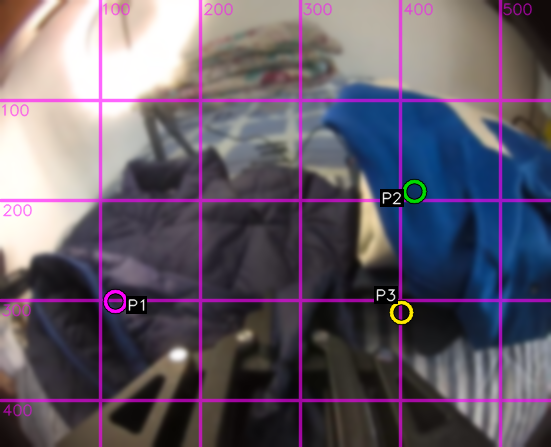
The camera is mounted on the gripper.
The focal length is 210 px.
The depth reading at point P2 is ten centimetres.
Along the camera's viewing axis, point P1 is sixteen centimetres out.
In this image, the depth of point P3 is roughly fourteen centimetres.
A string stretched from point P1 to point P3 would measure twenty-seven centimetres.
